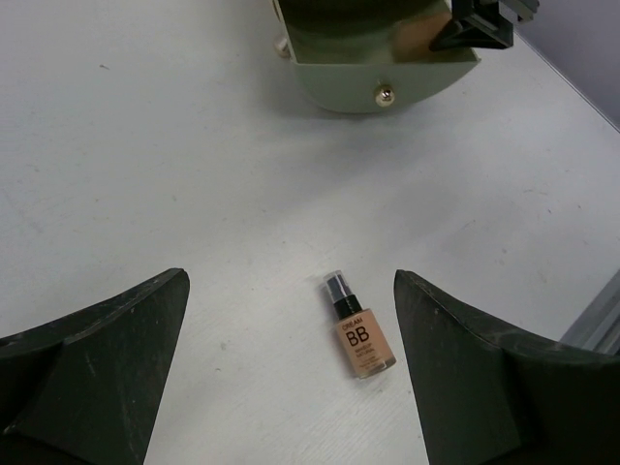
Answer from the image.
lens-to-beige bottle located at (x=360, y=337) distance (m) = 0.33
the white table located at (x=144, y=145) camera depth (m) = 0.39
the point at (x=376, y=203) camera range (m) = 0.42
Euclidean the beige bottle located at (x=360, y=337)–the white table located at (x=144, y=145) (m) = 0.28
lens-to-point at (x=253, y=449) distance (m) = 0.30
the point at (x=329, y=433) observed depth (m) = 0.32
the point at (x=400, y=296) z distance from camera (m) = 0.14
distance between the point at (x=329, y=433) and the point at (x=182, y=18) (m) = 0.49
